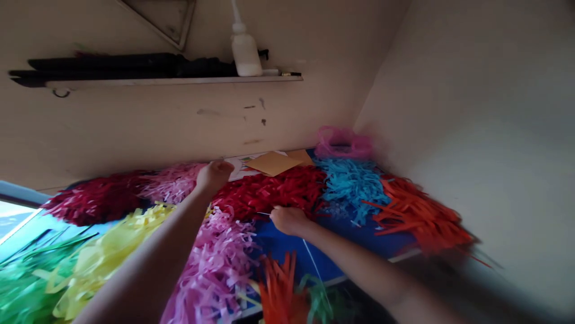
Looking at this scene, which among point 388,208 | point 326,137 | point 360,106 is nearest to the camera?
point 388,208

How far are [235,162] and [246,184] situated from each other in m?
0.180

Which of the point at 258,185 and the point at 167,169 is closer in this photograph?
the point at 258,185

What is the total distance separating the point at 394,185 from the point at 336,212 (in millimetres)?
238

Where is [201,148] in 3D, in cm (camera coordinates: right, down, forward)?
(-36.0, -7.0, 57.2)

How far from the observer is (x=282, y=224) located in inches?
13.95

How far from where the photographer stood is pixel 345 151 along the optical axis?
686 mm

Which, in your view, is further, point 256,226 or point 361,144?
point 361,144

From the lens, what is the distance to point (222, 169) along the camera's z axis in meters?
0.359

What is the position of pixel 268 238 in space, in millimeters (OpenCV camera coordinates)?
(-60, 269, 373)

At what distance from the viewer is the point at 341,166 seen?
0.525m

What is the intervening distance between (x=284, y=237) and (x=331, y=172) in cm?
30.8

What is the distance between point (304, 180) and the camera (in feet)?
1.679

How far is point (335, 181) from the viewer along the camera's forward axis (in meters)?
0.476

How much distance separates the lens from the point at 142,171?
22.35 inches

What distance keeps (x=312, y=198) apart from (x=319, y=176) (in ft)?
0.372

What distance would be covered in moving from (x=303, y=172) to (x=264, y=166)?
0.547ft

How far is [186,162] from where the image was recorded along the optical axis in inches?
23.52

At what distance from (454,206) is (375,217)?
382mm

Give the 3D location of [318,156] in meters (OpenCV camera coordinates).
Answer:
(0.126, -0.035, 0.652)

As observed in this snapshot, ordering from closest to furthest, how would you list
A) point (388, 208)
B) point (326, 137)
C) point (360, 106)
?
point (388, 208) → point (326, 137) → point (360, 106)

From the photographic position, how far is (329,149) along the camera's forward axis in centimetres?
56.5
